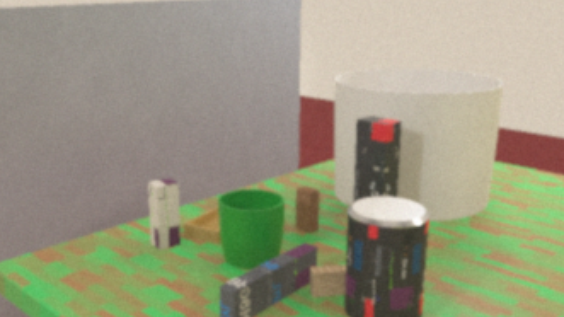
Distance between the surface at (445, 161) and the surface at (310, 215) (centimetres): 19.2
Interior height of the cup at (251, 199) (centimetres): 6.8
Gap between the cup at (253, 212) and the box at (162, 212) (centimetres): 5.7
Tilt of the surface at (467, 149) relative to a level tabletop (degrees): 89
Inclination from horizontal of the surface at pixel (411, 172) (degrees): 88
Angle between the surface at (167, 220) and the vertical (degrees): 0
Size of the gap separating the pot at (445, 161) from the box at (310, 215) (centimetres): 9.6
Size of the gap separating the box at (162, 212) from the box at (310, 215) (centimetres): 15.5
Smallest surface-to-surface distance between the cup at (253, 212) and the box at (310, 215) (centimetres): 6.5
